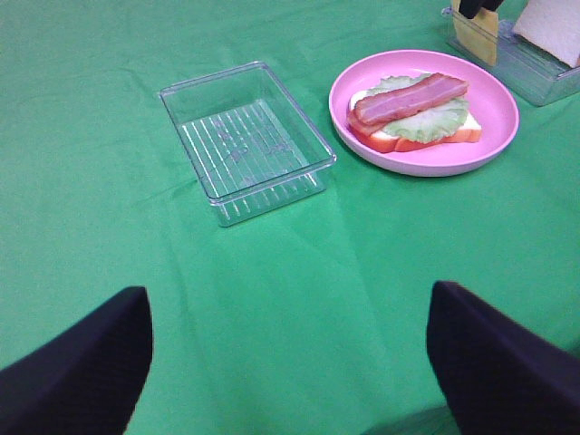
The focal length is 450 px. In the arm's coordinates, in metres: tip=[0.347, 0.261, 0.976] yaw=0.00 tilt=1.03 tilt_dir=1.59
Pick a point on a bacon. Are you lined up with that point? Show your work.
Bacon: pixel (375, 111)
Where the gripper would land, going straight down: below the image
Offset right in the image: about 0.095 m
Offset up in the image: about 0.338 m
Image right, in the arm's axes = (cos(yaw), sin(yaw)) = (cos(0.00), sin(0.00)) = (1.000, 0.000)
Image up, in the arm's axes = (-sin(yaw), cos(yaw)) = (0.000, 1.000)
Move = offset right * image right + offset up * image up = 0.095 * (1.000, 0.000) + 0.338 * (0.000, 1.000) = (0.095, 0.338) m
Goal = tip + move = (0.347, 0.261) + (0.095, 0.338) = (0.442, 0.599) m
Length of the move = sqrt(0.095^2 + 0.338^2) = 0.351 m
Lined up (within 0.02 m)? 0.351 >= 0.02, so no
